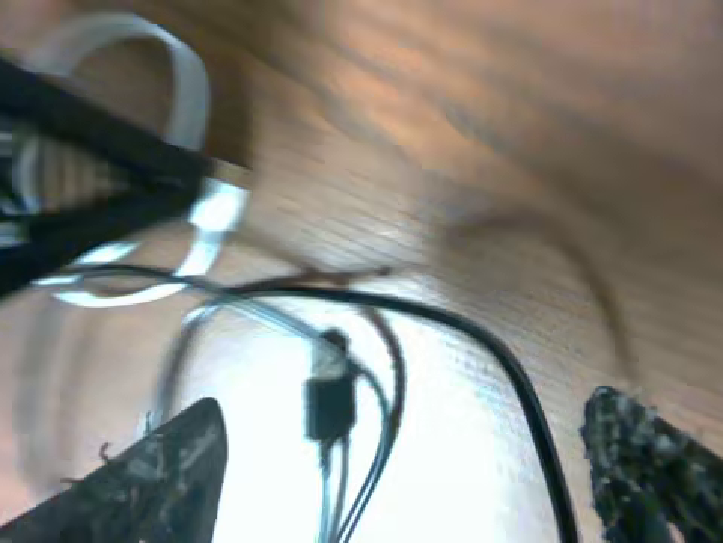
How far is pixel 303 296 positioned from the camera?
0.178 m

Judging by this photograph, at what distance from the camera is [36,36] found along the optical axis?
0.679ft

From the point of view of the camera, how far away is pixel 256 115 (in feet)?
0.589

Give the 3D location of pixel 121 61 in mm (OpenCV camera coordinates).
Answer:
(-93, -82, 196)

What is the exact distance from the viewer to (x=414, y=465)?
169 millimetres

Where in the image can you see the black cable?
[520, 376]

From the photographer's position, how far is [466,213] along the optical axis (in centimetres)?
15.9

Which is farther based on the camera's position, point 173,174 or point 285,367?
point 285,367

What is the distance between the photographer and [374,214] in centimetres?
16.8

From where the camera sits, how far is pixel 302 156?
175 millimetres

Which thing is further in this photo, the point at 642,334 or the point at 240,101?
the point at 240,101

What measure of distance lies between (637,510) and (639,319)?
0.084m

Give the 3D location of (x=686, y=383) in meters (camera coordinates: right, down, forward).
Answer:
(0.099, 0.034, 0.142)

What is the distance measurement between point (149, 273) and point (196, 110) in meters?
0.065

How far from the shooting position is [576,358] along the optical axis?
5.95 inches

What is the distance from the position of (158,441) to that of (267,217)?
111mm

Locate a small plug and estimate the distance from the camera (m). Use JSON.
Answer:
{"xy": [329, 400], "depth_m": 0.177}

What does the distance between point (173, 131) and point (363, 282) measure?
94mm

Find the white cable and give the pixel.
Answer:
(187, 91)

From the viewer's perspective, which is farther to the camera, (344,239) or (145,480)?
(344,239)
